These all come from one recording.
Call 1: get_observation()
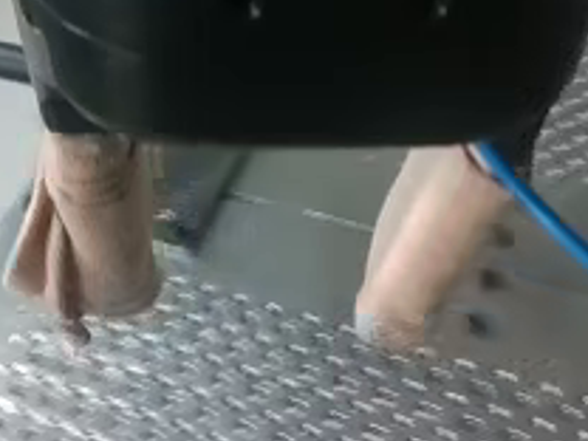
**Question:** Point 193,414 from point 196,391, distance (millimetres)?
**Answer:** 13 millimetres

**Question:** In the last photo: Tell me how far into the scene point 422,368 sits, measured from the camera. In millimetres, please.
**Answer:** 436 millimetres

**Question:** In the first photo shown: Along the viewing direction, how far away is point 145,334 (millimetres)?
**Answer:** 459 millimetres

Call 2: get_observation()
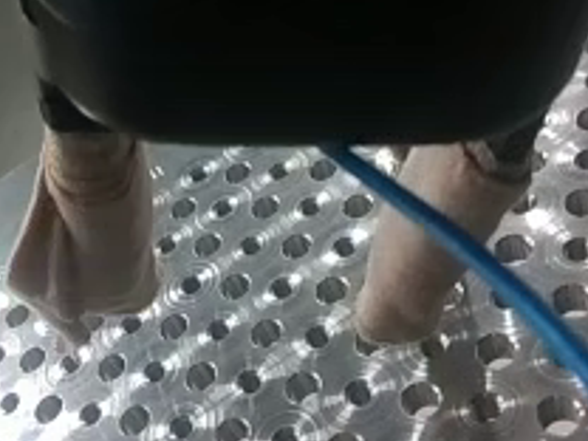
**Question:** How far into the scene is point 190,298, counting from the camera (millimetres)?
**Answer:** 235 millimetres

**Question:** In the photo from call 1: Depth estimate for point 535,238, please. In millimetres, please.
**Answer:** 483 millimetres

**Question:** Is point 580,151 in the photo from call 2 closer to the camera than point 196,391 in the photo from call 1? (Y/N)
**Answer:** Y

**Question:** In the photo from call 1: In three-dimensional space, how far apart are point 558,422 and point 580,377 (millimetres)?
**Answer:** 28 millimetres

